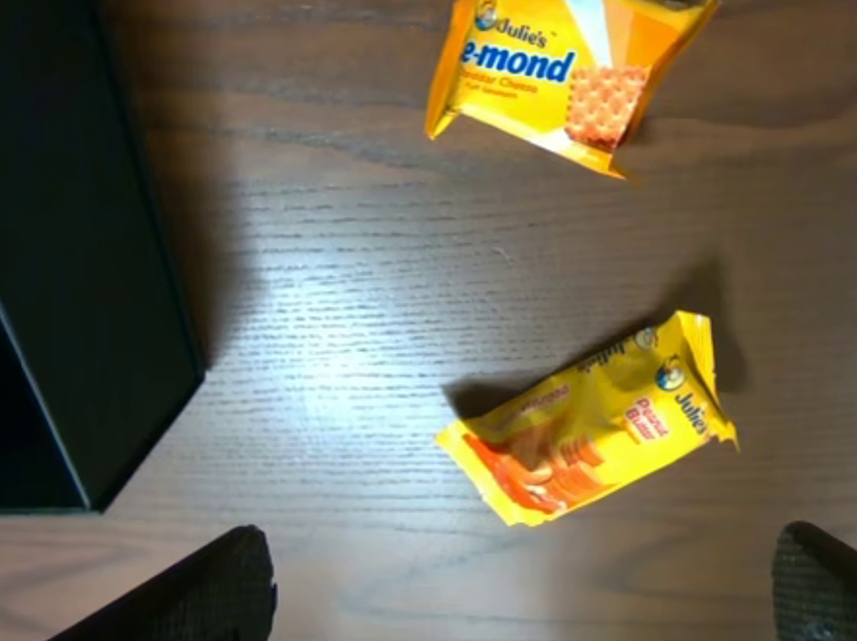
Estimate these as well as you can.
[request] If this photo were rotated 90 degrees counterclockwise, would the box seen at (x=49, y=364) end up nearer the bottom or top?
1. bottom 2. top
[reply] 1.
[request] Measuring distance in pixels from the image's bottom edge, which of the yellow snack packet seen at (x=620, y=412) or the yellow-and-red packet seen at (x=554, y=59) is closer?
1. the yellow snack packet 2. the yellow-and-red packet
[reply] 1.
